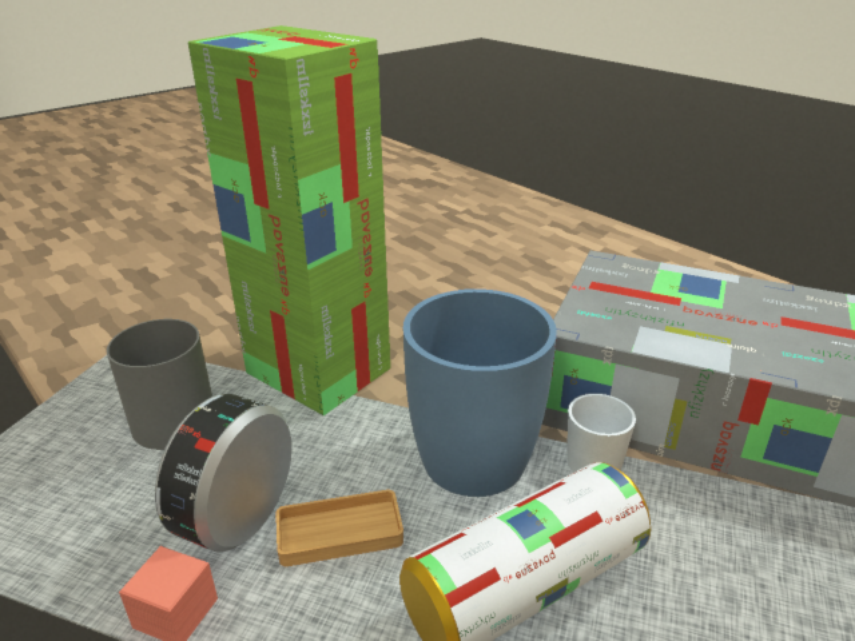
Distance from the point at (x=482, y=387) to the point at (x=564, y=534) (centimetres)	8.6
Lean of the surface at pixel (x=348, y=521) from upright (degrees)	90
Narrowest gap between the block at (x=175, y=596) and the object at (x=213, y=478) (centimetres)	0.9
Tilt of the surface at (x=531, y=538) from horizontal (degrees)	18
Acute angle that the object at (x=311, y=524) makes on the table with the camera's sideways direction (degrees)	12
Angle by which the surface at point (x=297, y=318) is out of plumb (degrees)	0
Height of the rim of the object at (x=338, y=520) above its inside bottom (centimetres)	0.9
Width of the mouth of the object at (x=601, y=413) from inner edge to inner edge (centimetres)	3.8
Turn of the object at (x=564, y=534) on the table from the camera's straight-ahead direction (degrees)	58
